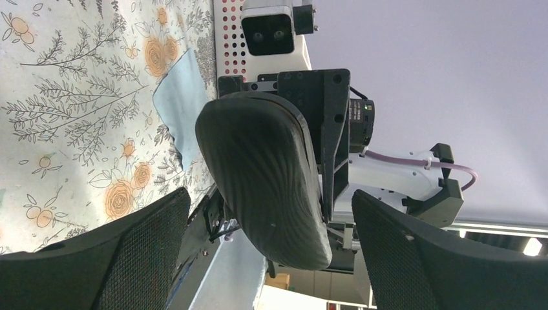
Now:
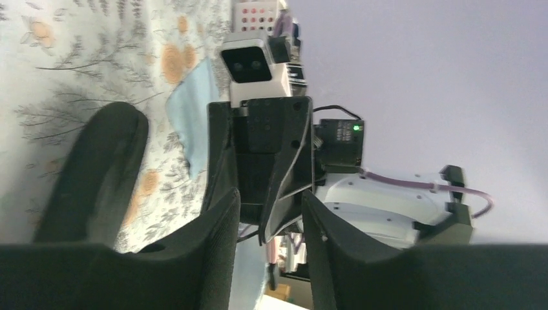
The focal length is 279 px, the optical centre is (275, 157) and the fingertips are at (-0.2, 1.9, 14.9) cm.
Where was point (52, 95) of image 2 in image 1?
[38, 91]
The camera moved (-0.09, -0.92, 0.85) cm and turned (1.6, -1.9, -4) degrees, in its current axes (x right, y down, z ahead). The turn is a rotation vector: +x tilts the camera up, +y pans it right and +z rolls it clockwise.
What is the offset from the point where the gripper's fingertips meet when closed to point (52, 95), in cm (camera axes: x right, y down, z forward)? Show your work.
Match in image 1: (38, 91)
Lens distortion: small
Corrected for the turn = (38, 91) rotated by (-1.6, 1.9, 4) degrees = (60, 85)
Disparity in y = 85 - 95 = -10 px
Pixels from centre = 85 - 157 = -72 px
Depth = (focal length * move down - pixels from centre * move ahead) / disparity = (279 * (-0.92) - (-72) * 0.85) / (-10) = (-256.68 - (-61.2)) / (-10) = -195.48 / (-10) = 19.5 cm
Right of the camera ≈ -15.9 cm
Down from the camera ≈ -4.5 cm
From the fingertips = (right, down, depth) - fingertips = (-15.9, -4.5, 19.5) - (-0.2, 1.9, 14.9) = (-15.7, -6.4, 4.6) cm
Would the fingertips close on that exact spot? no
